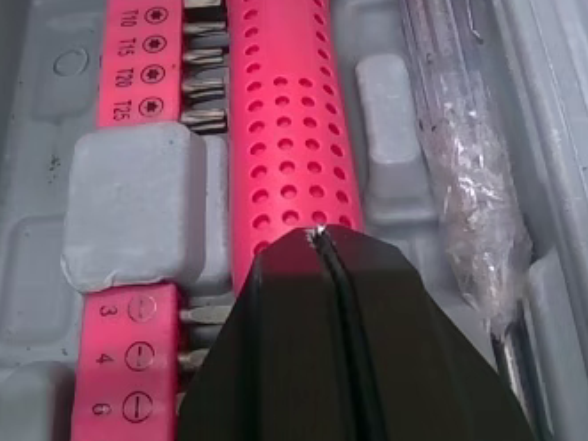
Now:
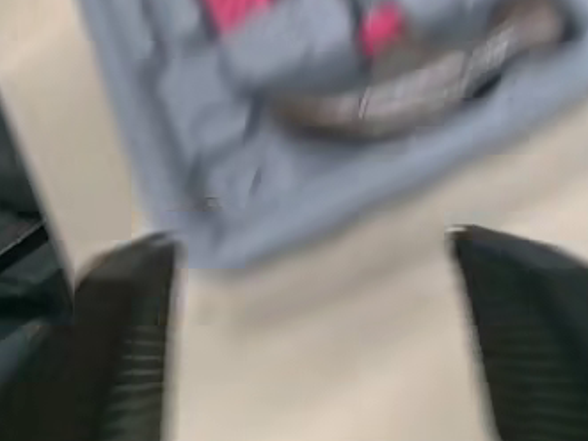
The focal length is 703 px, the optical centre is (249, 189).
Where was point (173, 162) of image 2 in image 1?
out of view
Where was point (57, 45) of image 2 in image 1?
out of view
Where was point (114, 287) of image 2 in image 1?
on the gripper
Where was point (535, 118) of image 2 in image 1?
out of view
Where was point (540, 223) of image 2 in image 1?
out of view
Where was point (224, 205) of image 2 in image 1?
out of view
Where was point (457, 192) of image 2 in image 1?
out of view
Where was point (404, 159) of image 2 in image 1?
out of view
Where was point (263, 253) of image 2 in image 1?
out of view
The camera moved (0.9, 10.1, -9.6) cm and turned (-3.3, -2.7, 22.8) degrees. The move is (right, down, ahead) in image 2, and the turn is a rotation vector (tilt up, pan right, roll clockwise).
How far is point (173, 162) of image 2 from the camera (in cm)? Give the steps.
Match in image 1: out of view, so can't triangulate
Depth by eye ≈ 19.2 cm
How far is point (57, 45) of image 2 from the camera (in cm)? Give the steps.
Match in image 1: out of view, so can't triangulate
Depth by eye ≈ 24.1 cm
